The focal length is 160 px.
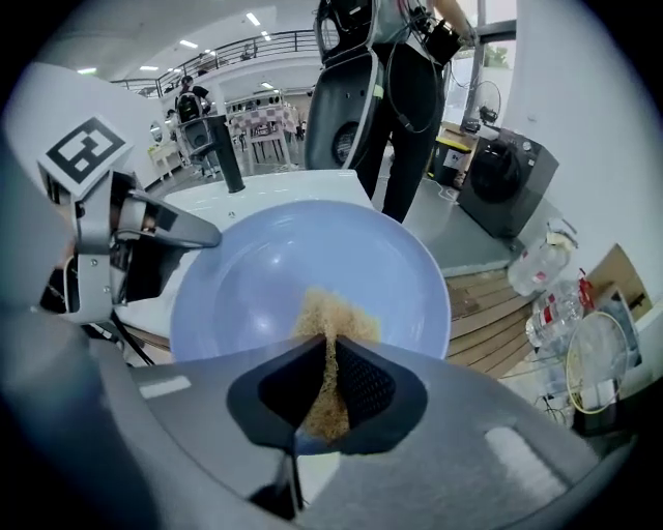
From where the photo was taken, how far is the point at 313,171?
37.5cm

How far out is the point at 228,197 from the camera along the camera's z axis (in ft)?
1.037

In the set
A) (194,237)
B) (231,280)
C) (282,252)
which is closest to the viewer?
(194,237)

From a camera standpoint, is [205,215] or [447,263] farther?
[447,263]

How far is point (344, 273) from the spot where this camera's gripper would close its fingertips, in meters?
0.079

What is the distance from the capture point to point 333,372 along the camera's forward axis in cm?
9.9

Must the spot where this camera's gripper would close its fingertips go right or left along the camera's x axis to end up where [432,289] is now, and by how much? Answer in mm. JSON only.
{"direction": "right", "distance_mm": 96}

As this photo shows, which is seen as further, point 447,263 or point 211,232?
point 447,263

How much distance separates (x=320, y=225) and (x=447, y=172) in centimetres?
212.6

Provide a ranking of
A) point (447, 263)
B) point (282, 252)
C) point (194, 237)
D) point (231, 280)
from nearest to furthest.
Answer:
point (194, 237) → point (231, 280) → point (282, 252) → point (447, 263)

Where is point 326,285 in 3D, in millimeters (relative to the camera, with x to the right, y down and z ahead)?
(-5, 26, 167)

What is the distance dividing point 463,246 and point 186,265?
134.4 cm

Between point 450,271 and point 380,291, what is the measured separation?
3.020 ft

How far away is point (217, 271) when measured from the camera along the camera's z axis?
152mm

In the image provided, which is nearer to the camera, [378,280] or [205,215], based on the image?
[378,280]

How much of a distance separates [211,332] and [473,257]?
1.291 m

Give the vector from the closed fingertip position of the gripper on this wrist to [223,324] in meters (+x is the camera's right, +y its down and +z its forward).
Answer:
(-0.104, 0.013, 0.029)

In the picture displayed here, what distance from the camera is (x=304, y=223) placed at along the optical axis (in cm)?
19.4

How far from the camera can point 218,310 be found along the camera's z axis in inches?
5.49

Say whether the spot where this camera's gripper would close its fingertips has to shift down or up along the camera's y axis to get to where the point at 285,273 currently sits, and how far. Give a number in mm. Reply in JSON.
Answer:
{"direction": "up", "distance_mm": 38}

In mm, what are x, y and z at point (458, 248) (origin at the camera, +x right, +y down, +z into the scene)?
(851, -79, 886)

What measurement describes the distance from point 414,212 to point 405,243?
1.212 m

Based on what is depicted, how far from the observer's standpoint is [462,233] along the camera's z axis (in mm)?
992

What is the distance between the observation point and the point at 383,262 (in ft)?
0.537

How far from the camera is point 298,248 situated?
18.9 centimetres

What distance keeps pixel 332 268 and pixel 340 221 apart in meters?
0.061

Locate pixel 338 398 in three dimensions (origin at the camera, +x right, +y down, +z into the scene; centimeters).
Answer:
(0.5, 10.2, 9.4)
